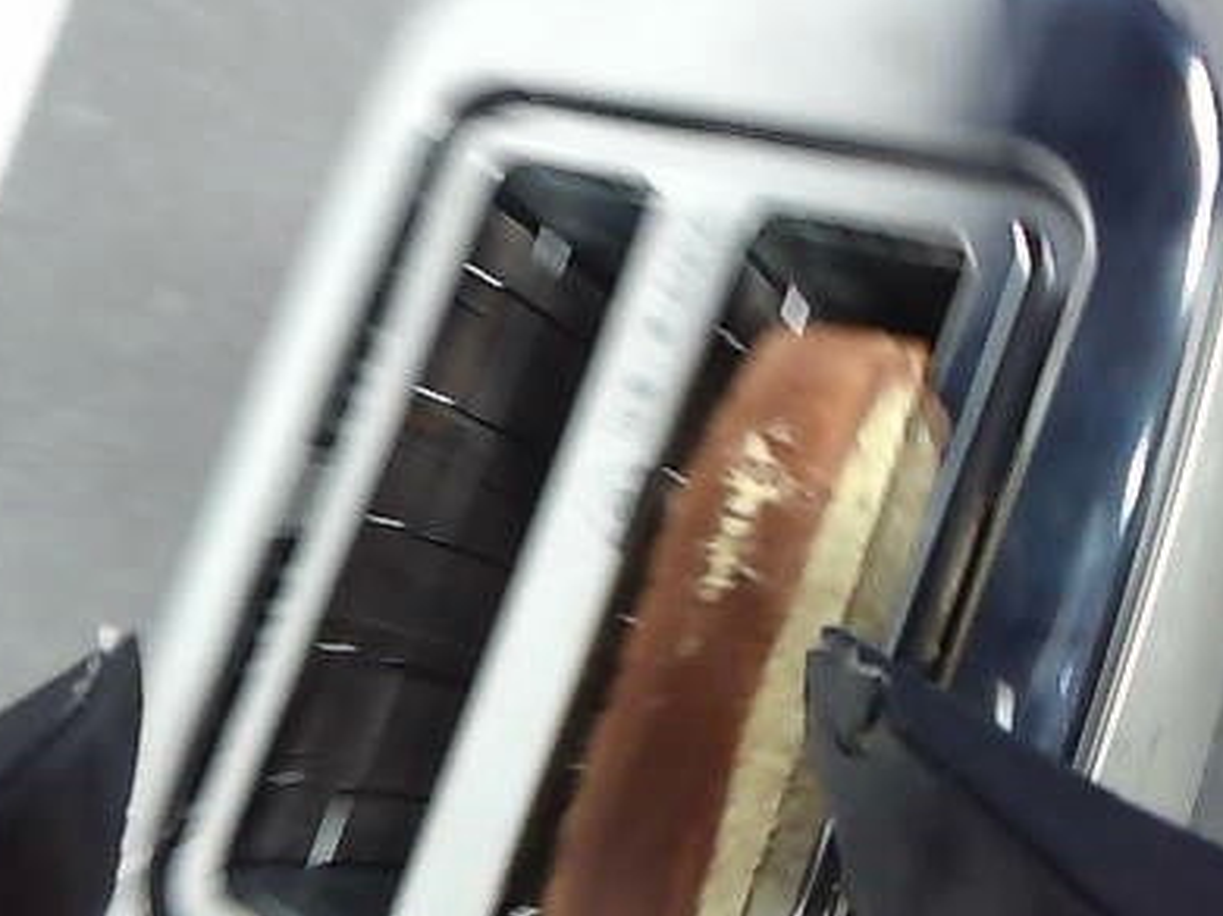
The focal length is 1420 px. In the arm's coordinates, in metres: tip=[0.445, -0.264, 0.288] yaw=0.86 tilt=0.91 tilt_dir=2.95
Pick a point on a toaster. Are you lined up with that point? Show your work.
Toaster: at (688, 117)
Spot straight below the gripper: (766, 768)
Gap right in the image ~ -0.008 m
Gap up in the image ~ 0.109 m
Image right, in the arm's axes = (cos(yaw), sin(yaw)) = (cos(0.86), sin(0.86)) = (0.652, 0.758)
Image up, in the arm's axes = (-sin(yaw), cos(yaw)) = (-0.758, 0.652)
Move = gap right * image right + gap up * image up = -0.008 * (0.652, 0.758) + 0.109 * (-0.758, 0.652) = (-0.088, 0.065) m
Target = tip + move = (0.445, -0.264) + (-0.088, 0.065) = (0.357, -0.199) m
Length of the move = sqrt((-0.088)**2 + 0.065**2) = 0.109 m
Lined up (within 0.02 m)? 0.109 >= 0.02, so no
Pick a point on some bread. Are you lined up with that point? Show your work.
Bread: at (785, 541)
Spot straight below the gripper: (766, 768)
Gap right in the image ~ 0.007 m
Gap up in the image ~ 0.029 m
Image right, in the arm's axes = (cos(yaw), sin(yaw)) = (cos(0.86), sin(0.86)) = (0.652, 0.758)
Image up, in the arm's axes = (-sin(yaw), cos(yaw)) = (-0.758, 0.652)
Move = gap right * image right + gap up * image up = 0.007 * (0.652, 0.758) + 0.029 * (-0.758, 0.652) = (-0.017, 0.024) m
Target = tip + move = (0.445, -0.264) + (-0.017, 0.024) = (0.428, -0.240) m
Length of the move = sqrt((-0.017)**2 + 0.024**2) = 0.029 m
Lined up (within 0.02 m)? 0.029 >= 0.02, so no
